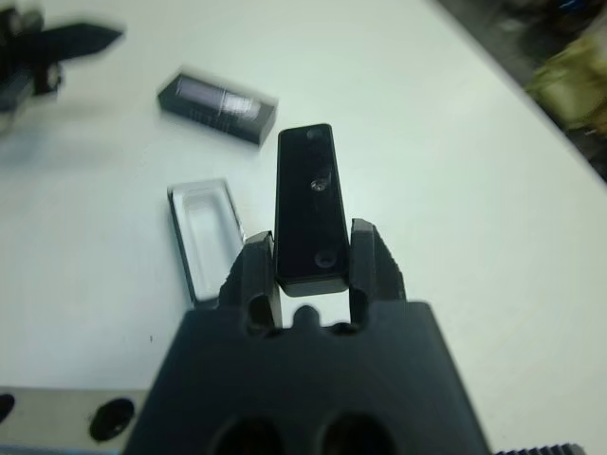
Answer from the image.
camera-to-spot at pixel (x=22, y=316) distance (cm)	18.9
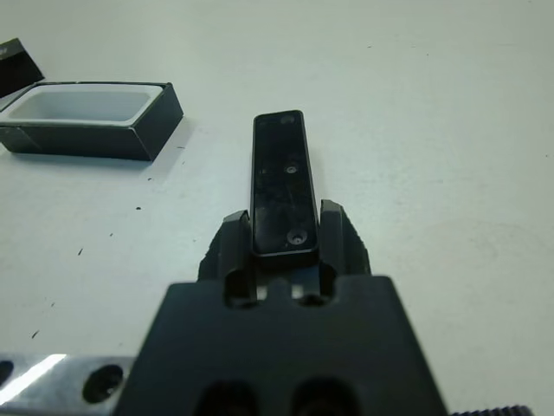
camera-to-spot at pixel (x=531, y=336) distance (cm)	9.0
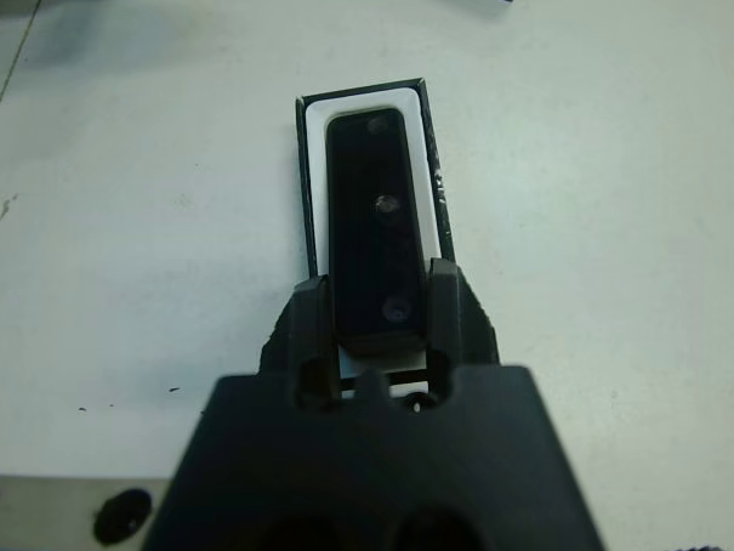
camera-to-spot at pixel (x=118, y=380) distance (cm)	14.0
